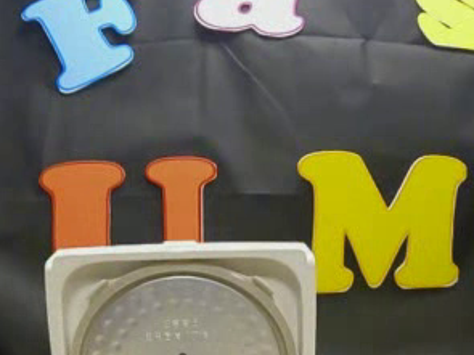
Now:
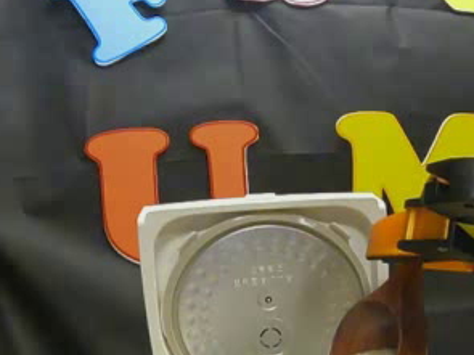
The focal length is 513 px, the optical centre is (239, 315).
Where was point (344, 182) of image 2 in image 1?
[302, 226]
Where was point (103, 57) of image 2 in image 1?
[66, 84]
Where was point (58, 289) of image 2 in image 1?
[3, 322]
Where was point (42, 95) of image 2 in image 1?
[3, 121]
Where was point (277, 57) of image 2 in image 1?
[243, 90]
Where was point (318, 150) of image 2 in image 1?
[278, 191]
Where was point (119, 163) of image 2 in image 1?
[72, 195]
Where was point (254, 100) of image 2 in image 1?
[216, 135]
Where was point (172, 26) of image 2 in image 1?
[139, 55]
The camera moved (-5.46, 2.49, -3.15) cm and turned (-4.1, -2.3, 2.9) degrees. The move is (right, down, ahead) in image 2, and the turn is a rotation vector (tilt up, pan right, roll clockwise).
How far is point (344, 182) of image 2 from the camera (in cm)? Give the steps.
Match in image 1: (302, 226)
Lens distortion: too large to triangulate
Depth ≈ 87.3 cm
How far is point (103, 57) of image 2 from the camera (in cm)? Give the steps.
Match in image 1: (66, 84)
Lens distortion: too large to triangulate
Depth ≈ 83.0 cm
